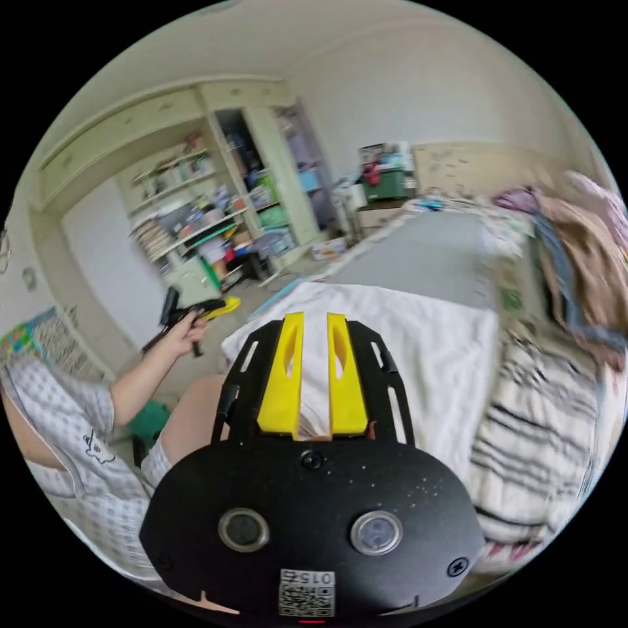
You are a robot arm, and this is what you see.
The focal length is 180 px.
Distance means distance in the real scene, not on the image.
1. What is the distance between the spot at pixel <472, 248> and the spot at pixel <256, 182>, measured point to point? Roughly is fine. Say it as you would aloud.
One hundred twelve inches.
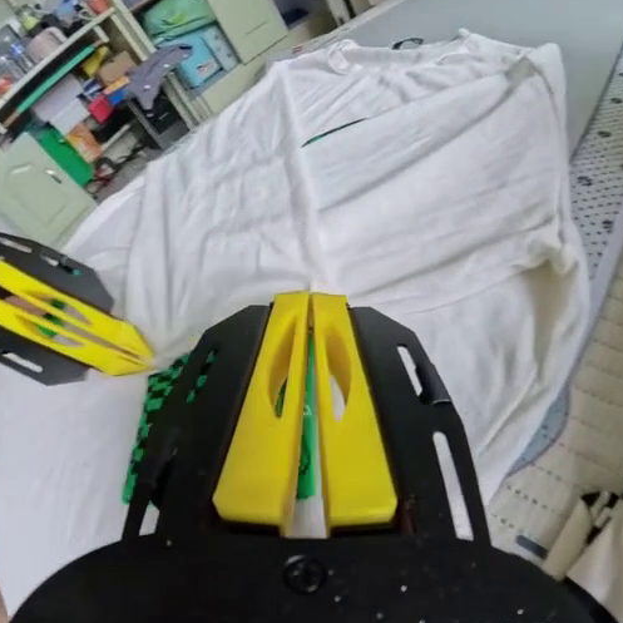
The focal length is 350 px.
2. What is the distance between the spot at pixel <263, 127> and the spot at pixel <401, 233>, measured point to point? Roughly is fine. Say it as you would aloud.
Thirteen inches.
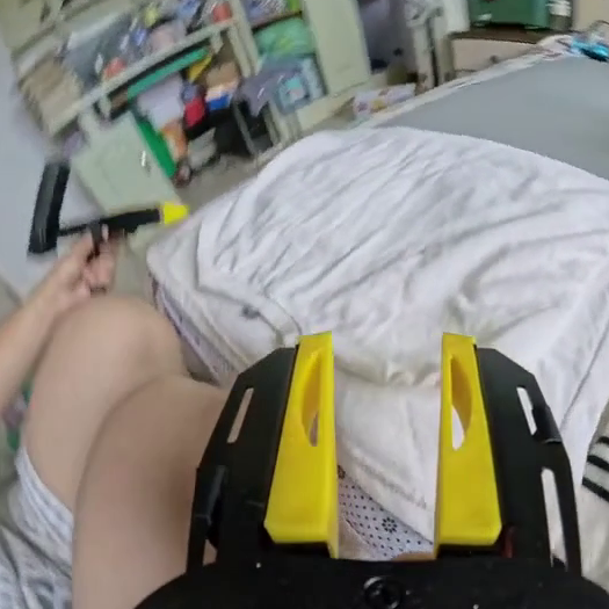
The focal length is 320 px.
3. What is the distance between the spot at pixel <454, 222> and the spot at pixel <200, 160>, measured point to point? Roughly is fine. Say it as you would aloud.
One hundred twenty-three inches.
